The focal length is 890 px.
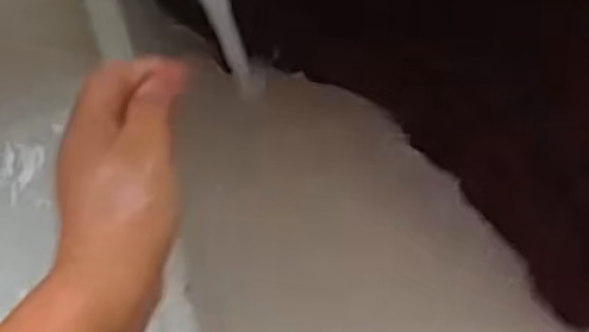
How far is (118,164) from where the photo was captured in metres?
0.391

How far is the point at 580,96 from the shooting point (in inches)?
23.59

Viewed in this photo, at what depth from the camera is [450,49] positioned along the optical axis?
620 mm

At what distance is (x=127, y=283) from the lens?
36.8 cm

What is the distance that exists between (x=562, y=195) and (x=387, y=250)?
0.416 ft

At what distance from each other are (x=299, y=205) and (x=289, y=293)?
0.199ft

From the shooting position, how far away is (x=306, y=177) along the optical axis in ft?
2.004

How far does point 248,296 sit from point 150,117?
0.739 feet

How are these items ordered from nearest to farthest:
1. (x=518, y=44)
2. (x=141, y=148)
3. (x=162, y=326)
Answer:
(x=141, y=148) < (x=162, y=326) < (x=518, y=44)

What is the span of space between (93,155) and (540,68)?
0.330 metres

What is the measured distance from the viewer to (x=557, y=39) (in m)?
0.594

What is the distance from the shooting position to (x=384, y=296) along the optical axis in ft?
2.035

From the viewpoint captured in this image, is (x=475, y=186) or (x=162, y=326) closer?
(x=162, y=326)

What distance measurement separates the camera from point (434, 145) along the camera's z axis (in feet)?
2.087

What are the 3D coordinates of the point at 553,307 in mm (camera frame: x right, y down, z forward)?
(182, 100, 616)

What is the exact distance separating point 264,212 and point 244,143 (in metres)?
0.049

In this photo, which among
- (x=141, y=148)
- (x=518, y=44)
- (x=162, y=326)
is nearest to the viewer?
(x=141, y=148)

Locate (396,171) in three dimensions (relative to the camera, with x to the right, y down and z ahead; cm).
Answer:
(7.1, 0.4, 61.3)

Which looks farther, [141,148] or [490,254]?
[490,254]

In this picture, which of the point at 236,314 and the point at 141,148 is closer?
the point at 141,148

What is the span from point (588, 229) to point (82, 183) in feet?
1.195

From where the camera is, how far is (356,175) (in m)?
0.612

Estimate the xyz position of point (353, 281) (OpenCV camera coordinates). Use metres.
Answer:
(0.041, 0.080, 0.618)
